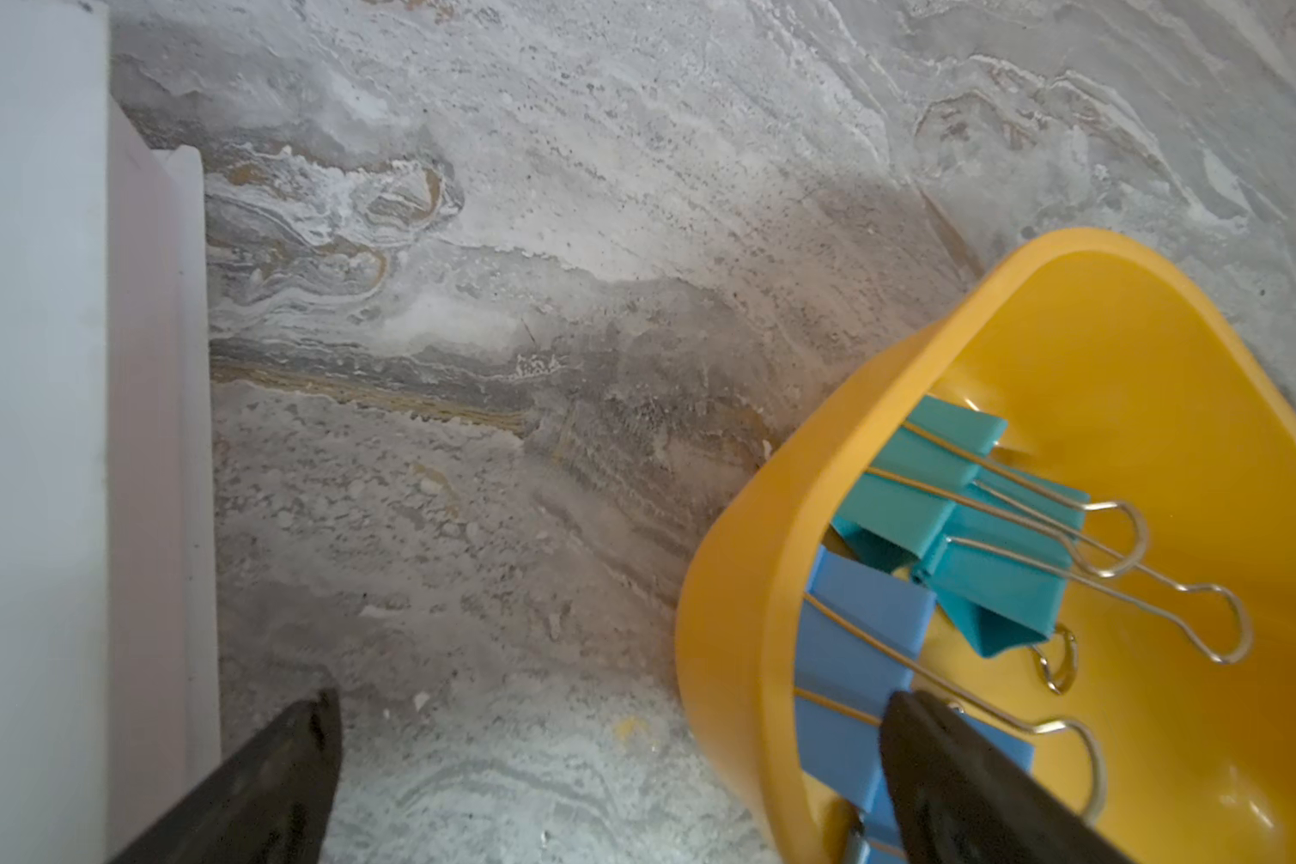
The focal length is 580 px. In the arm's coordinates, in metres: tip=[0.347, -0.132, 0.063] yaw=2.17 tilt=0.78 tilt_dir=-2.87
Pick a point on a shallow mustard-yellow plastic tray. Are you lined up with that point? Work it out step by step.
Shallow mustard-yellow plastic tray: at (1274, 760)
Where the gripper would land, going straight down: (554, 655)
Gap right in the picture ≈ 0.219 m
Gap up in the picture ≈ -0.036 m
Picture right, in the arm's axes = (cos(yaw), sin(yaw)) = (cos(2.17), sin(2.17)) = (-0.564, 0.826)
Picture up, in the arm's axes = (-sin(yaw), cos(yaw)) = (-0.826, -0.564)
Move = gap right · picture right + gap up · picture up = 0.219 · (-0.564, 0.826) + (-0.036) · (-0.826, -0.564) = (-0.094, 0.201) m
Target = tip + move = (0.347, -0.132) + (-0.094, 0.201) = (0.253, 0.069) m
Distance to move = √((-0.094)² + 0.201²) = 0.222 m
Lined up (within 0.02 m)? 0.222 ≥ 0.02, so no
